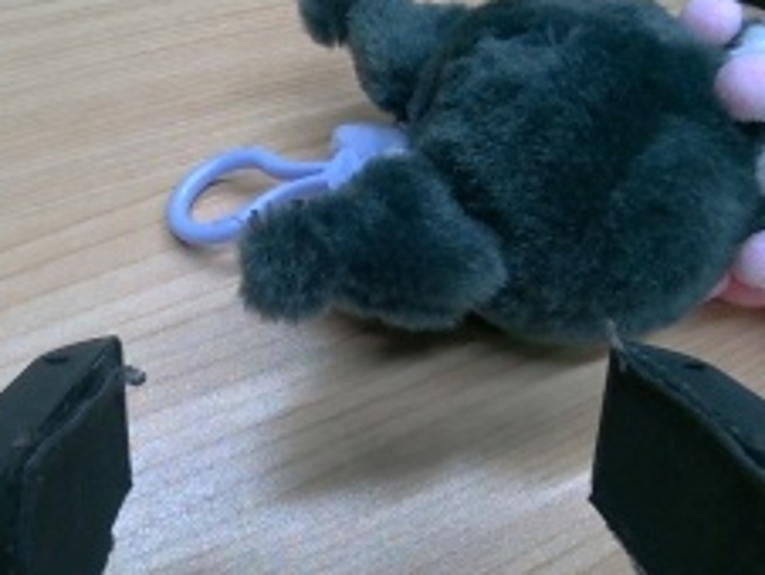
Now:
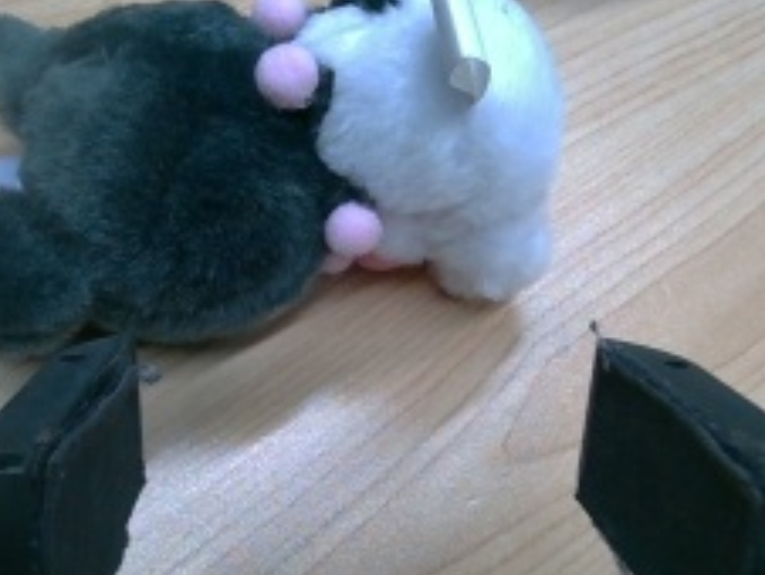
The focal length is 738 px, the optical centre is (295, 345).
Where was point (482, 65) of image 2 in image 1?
out of view
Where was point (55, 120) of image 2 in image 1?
[494, 93]
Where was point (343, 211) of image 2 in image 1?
out of view
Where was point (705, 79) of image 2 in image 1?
out of view
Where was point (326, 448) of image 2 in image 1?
hidden
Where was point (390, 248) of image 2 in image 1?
out of view
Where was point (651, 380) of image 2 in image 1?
on the gripper
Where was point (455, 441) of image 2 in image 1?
out of view
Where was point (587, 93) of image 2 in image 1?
out of view
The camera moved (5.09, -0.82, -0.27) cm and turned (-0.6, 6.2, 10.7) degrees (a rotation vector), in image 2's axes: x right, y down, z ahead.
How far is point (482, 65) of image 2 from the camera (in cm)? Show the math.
Same point in image 1: out of view, so can't triangulate
Depth by eye ≈ 10.5 cm
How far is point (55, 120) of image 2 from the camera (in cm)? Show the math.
Same point in image 1: (494, 93)
Lens distortion: small
Corrected for the turn = (494, 93) rotated by (0.6, -6.2, -10.7) degrees = (362, 65)
Disparity in x = 362 − 55 = 307 px
Pixels from centre = 362 − 295 = 67 px
Depth = (focal length × move right − pixels from centre × move ahead) / disparity = (738 × 5.09 − 67 × (-0.27)) / 307 = (3756.42 − (-18.09)) / 307 = 3774.51 / 307 = 12.3 cm
